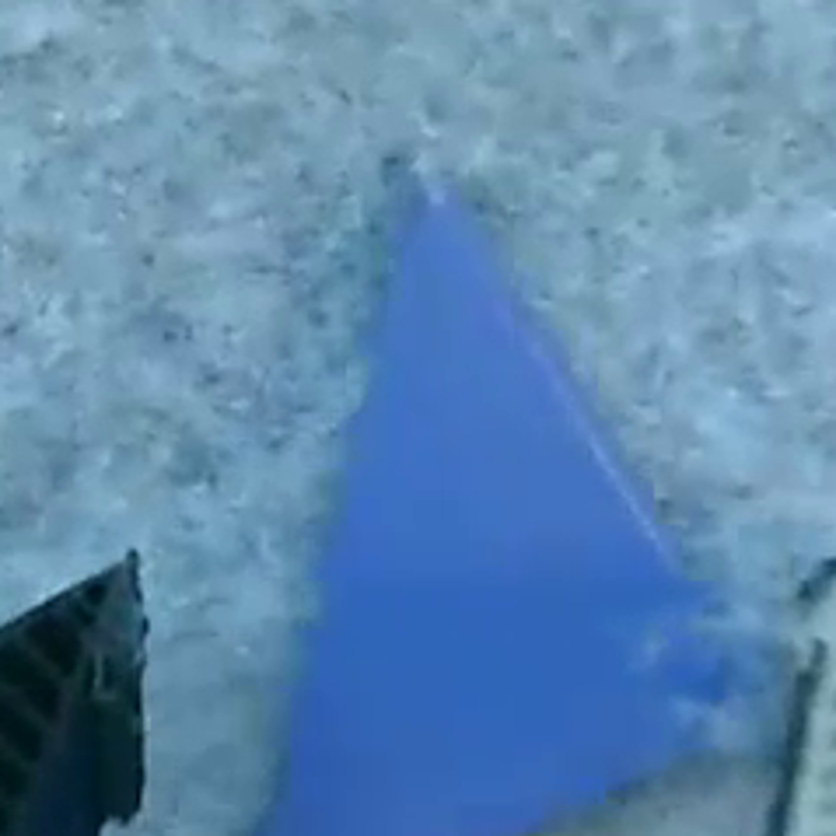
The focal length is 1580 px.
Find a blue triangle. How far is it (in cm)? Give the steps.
Location: (463, 606)
Opposite edges: (320, 569), (771, 670)
Size in the image = √((771 - 320)² + (670 - 569)²) = 462 px
True size ≈ 3.5 cm
Depth = focal length × true size / size in the image = 1580 × 3.5 / 462 = 12.0 cm
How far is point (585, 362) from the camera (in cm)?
11.6
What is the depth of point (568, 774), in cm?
12.1
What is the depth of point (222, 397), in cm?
12.1
